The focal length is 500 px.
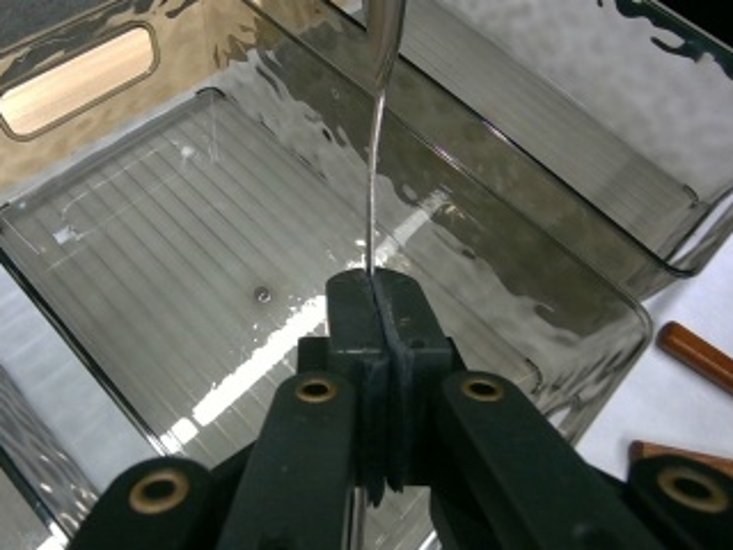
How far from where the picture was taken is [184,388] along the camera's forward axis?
221 mm

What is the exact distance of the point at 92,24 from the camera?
0.705ft

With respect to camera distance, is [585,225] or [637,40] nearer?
[585,225]

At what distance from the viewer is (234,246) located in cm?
25.8

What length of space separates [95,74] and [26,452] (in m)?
0.18

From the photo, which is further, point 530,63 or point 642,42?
point 530,63

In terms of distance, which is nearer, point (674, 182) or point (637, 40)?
point (637, 40)

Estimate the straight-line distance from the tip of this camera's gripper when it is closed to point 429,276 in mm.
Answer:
158

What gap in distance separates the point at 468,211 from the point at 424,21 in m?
0.22

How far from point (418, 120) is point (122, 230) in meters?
0.16

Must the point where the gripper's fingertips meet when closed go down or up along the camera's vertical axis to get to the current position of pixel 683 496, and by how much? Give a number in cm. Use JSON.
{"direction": "down", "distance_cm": 1.7}

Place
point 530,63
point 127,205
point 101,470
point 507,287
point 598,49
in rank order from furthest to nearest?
point 530,63
point 598,49
point 127,205
point 507,287
point 101,470

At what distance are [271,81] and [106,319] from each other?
15.2 cm

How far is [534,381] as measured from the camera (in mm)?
252

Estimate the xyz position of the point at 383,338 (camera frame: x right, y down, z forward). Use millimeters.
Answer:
(3, 10, 82)

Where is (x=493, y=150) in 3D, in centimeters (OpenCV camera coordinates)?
(5.5, -5.5, 22.2)

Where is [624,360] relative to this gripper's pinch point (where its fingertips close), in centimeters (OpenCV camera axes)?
(8.9, 2.3, 6.7)

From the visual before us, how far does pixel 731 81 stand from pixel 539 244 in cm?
17.5

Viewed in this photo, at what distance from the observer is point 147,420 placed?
0.21m

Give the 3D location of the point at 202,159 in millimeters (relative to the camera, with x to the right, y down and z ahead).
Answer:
(-95, -67, 280)

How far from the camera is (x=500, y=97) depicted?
13.63 inches

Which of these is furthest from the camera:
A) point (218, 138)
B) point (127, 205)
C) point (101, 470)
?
point (218, 138)

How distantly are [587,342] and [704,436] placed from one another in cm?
9.7

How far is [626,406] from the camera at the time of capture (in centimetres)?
25.7

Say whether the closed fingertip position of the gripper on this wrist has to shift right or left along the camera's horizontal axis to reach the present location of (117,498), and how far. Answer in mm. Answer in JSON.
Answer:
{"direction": "left", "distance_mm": 27}

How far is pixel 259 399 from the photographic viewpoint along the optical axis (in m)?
0.22

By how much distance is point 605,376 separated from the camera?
183mm
